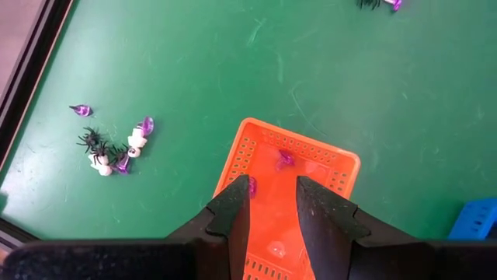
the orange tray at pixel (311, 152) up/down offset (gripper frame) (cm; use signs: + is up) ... -4
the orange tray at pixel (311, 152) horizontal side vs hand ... right
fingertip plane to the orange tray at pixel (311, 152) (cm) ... 13
